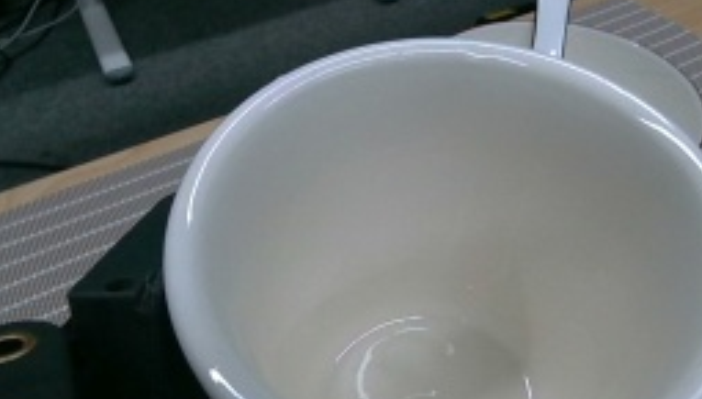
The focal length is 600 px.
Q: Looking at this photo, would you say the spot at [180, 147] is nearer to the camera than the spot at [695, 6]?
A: Yes
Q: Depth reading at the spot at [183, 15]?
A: 1.815 meters
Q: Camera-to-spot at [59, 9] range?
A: 1.860 meters
